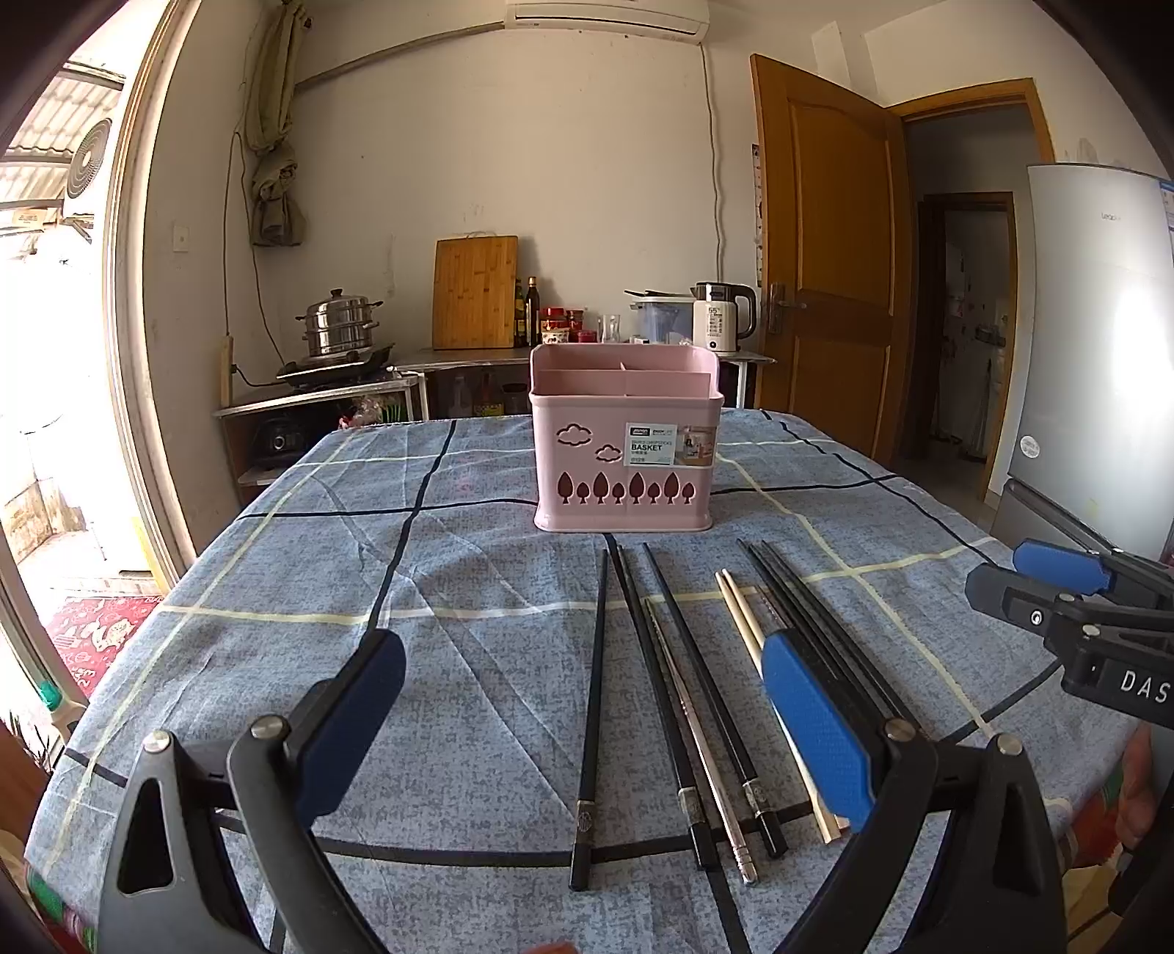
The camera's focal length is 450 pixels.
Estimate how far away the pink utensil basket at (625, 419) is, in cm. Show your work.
Real size ~ 13.5 cm
Opposite edges: (535, 437), (715, 437)
Size in pixels = 715 - 535 = 180 px
Depth = focal length * real size / size in pixels = 450 * 13.5 / 180 = 33.8 cm
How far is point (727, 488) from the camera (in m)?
0.424
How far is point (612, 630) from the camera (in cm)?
25.1
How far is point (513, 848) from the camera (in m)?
0.130
